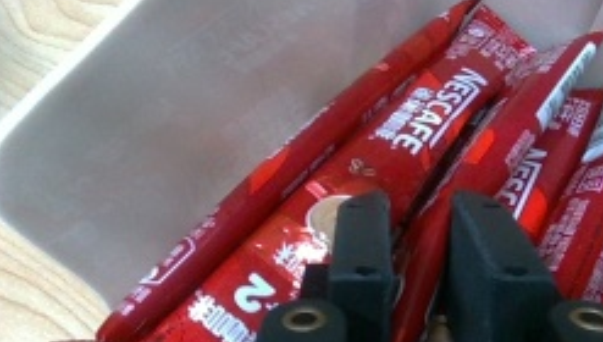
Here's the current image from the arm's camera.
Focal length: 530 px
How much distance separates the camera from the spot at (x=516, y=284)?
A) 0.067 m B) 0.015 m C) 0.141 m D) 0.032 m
A

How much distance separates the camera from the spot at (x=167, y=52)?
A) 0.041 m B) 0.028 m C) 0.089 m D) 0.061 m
C

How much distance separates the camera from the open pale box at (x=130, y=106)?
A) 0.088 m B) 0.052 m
A

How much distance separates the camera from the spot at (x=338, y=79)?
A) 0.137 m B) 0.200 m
A

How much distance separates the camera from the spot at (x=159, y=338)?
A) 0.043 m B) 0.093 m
B

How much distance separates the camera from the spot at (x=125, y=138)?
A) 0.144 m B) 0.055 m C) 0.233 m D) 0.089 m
D

